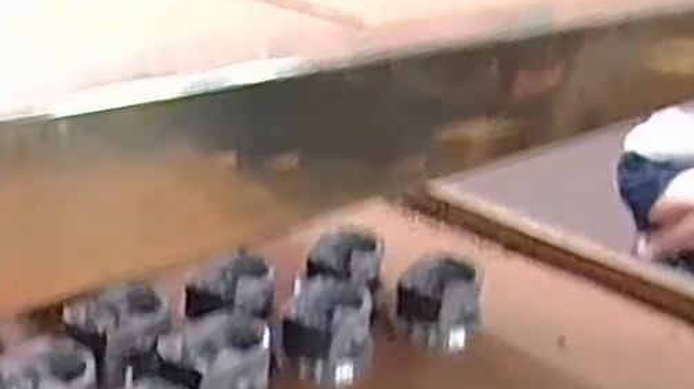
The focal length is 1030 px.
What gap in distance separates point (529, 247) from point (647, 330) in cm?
17.5

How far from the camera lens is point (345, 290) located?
771 millimetres

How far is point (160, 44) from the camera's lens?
1.012 meters

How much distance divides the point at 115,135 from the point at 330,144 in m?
0.333

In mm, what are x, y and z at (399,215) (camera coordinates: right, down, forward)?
(54, 22, 1068)

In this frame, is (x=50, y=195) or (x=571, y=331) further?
(x=50, y=195)

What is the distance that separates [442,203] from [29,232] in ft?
2.503

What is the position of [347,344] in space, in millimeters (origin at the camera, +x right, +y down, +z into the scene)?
(0, 109, 754)

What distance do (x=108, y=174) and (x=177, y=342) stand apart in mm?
908

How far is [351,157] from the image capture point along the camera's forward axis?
1.486 m

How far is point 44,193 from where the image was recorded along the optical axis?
1.550 m

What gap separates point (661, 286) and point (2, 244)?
1.025m

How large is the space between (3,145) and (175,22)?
0.625 metres

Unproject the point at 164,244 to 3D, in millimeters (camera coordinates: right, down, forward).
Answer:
(-281, 78, 1575)

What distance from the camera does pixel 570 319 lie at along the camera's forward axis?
34.23 inches

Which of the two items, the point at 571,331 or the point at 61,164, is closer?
the point at 571,331

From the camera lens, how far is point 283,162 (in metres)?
1.506

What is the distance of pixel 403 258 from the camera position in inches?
40.13

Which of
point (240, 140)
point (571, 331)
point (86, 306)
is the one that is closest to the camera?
point (86, 306)

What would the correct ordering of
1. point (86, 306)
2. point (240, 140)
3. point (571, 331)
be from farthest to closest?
point (240, 140), point (571, 331), point (86, 306)

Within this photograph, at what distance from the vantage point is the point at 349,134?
4.831 feet

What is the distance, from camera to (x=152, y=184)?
155.8 centimetres

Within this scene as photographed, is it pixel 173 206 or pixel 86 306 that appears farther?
pixel 173 206
